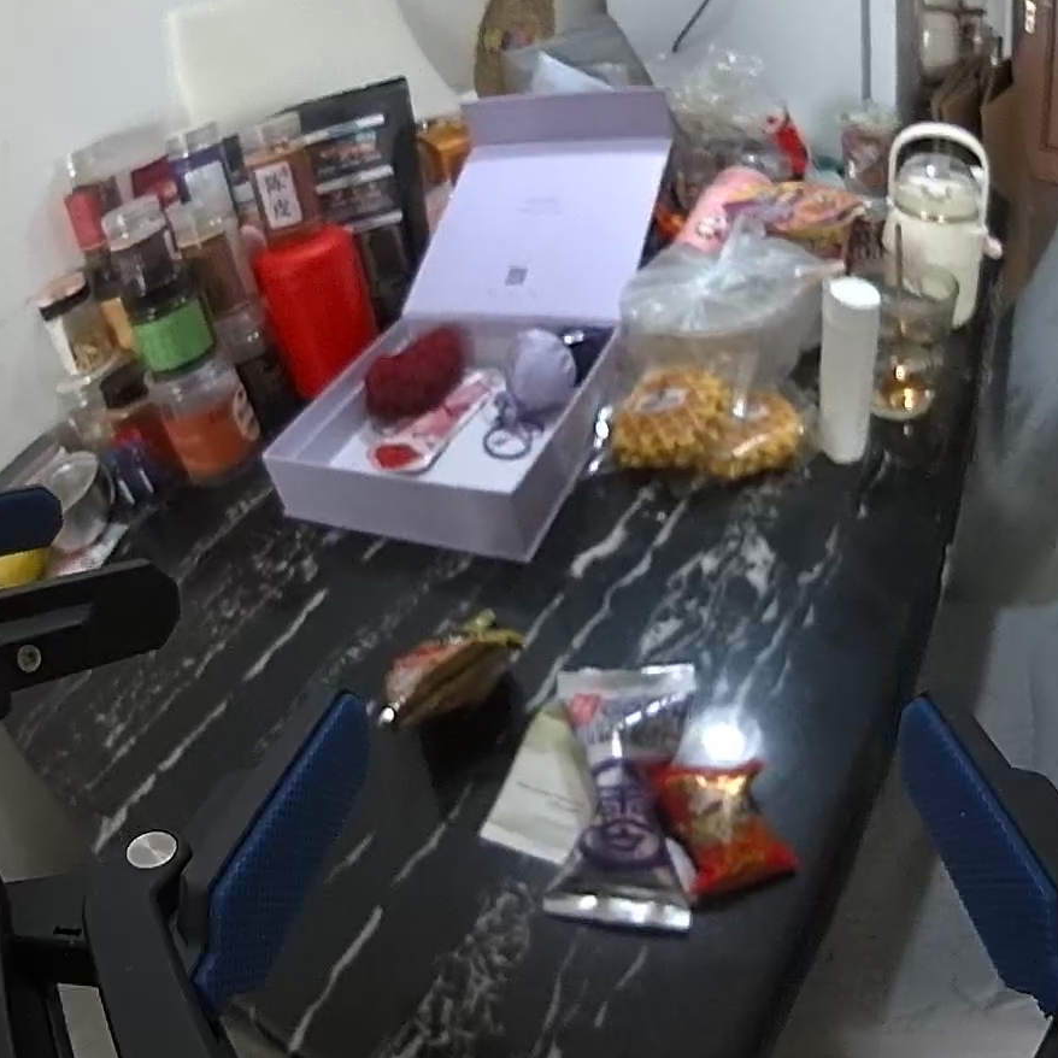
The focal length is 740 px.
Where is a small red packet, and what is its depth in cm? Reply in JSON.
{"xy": [722, 818], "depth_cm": 29.9}
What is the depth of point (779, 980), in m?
0.271
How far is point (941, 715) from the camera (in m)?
0.104
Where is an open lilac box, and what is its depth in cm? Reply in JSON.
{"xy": [422, 511], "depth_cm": 48.7}
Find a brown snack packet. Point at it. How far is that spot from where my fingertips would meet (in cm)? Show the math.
Where the fingertips would meet: pixel (641, 688), depth ≈ 12.9 cm
Brown snack packet: pixel (451, 668), depth ≈ 34.8 cm
Forward = object depth − fingertip depth = 34.8 − 12.9 = 21.9 cm
Right of the fingertips ≈ -9.1 cm
Down from the fingertips ≈ 5.3 cm
Distance = √(forward² + right² + down²) = √(21.9² + (-9.1)² + 5.3²) = 24.3 cm
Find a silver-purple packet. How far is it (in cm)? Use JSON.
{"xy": [628, 805], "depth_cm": 29.6}
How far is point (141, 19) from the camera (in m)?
0.524
